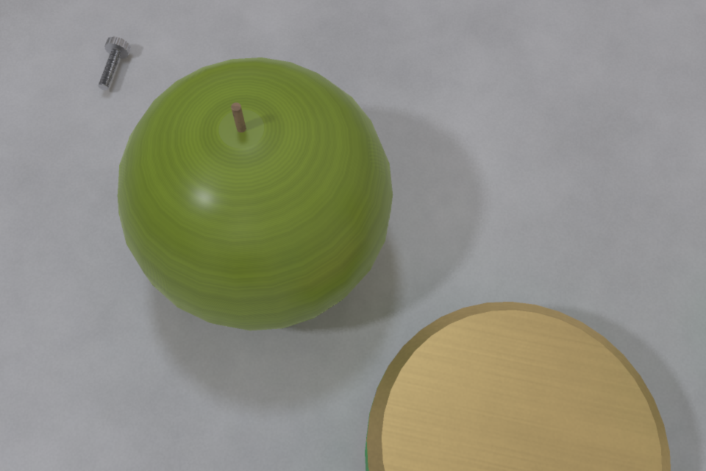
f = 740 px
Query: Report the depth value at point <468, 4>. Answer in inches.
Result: Roughly 12.2 inches
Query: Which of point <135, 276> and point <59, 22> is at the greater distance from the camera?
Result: Point <59, 22>
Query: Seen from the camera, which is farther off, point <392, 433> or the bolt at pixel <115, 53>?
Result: The bolt at pixel <115, 53>
